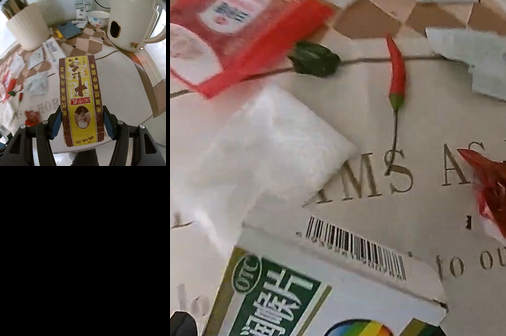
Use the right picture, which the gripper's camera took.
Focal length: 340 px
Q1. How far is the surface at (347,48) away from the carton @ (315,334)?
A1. Roughly 0.259 m

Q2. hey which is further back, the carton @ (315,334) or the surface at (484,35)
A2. The surface at (484,35)

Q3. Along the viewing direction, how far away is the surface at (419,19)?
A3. Roughly 0.315 m

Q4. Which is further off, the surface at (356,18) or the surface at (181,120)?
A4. The surface at (356,18)

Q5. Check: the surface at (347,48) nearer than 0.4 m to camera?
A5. Yes

